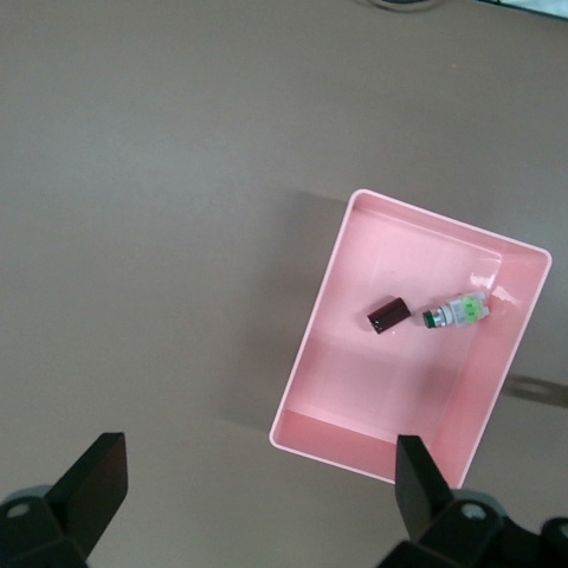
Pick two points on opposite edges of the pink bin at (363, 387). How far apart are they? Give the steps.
Actual size ≈ 25.1 cm
Opposite edges: (311, 314), (503, 380)
Apparent size = √((503 - 311)² + (380 - 314)²) = 203 px
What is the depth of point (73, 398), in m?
0.650
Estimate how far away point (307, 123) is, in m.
0.603
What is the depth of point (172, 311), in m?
0.634
